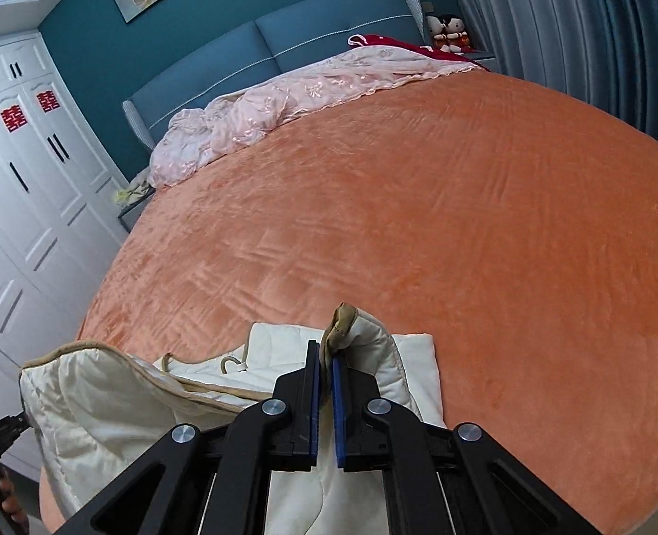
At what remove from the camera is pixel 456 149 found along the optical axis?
0.515m

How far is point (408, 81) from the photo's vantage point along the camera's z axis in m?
1.045

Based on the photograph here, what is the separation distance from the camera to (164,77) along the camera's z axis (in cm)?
127.2

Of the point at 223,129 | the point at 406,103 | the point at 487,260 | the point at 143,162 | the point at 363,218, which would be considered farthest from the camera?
the point at 143,162

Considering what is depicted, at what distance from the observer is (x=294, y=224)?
521 millimetres

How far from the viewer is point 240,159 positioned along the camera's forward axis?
101.7cm

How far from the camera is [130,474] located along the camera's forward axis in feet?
0.147

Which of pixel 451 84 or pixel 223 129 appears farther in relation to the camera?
pixel 223 129

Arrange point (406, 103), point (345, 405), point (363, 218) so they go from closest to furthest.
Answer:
point (345, 405)
point (363, 218)
point (406, 103)

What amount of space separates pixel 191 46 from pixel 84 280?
4.904 ft

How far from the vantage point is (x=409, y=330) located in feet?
0.941

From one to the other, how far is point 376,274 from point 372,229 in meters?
0.093

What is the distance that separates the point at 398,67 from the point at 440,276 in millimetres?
1195

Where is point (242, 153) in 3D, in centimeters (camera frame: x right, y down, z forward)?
(-34.7, -46.4, 107.8)

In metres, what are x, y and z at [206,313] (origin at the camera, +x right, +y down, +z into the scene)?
(-0.202, 0.074, 0.443)

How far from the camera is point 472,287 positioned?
29.2 centimetres

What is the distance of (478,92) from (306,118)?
2.225ft

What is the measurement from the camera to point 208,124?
118.0cm

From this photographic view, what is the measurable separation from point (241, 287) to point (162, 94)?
1640 millimetres

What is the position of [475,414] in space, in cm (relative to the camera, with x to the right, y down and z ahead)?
(12.4, 12.3, 20.0)

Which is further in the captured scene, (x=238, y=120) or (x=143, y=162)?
(x=143, y=162)

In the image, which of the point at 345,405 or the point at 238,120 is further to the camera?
the point at 238,120

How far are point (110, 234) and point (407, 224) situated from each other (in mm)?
1928
